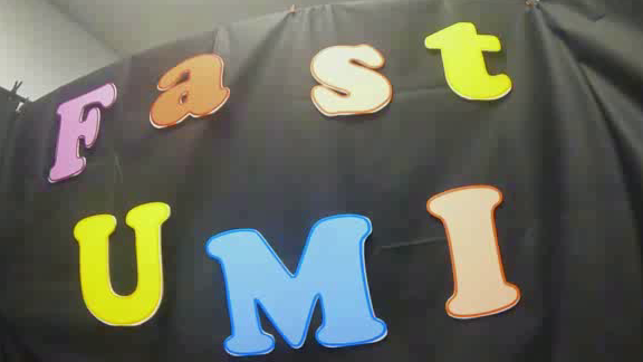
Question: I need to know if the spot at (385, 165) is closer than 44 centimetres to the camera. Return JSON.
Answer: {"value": false}

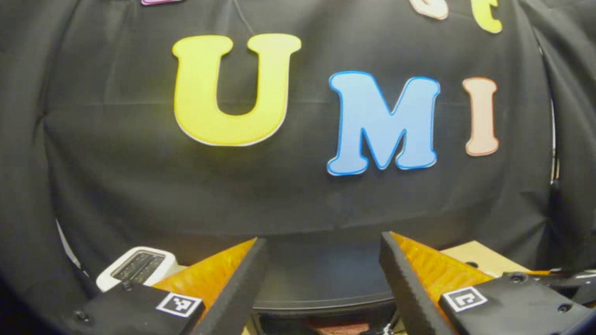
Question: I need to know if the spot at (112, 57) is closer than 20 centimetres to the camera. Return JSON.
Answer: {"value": false}

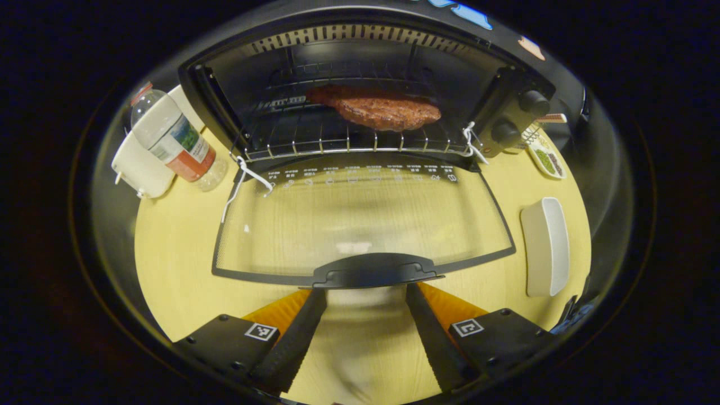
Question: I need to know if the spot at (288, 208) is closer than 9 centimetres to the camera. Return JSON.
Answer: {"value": false}

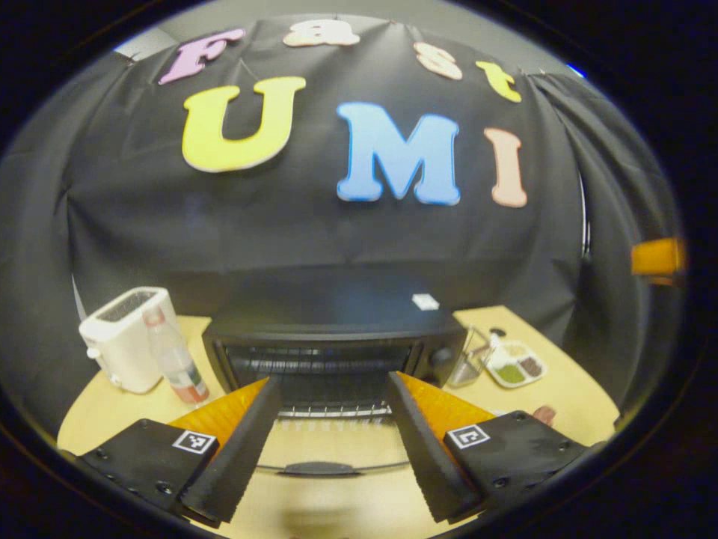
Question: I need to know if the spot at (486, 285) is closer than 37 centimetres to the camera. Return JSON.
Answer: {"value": false}

